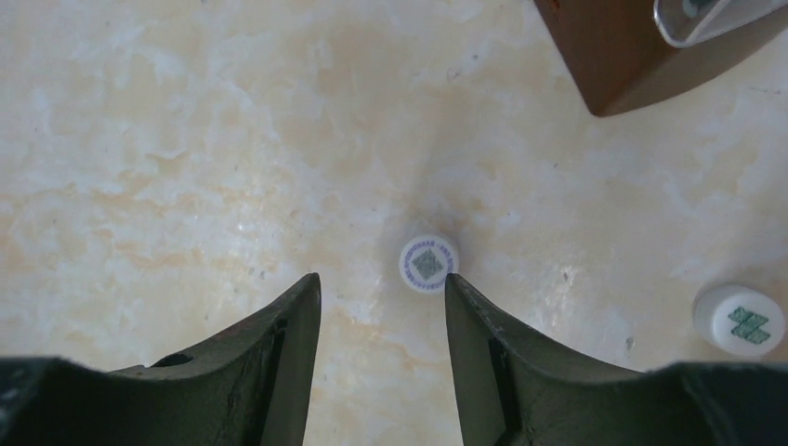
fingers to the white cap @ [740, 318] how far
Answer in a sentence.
Measured from the fingertips, the white cap @ [740, 318] is 159 mm away.

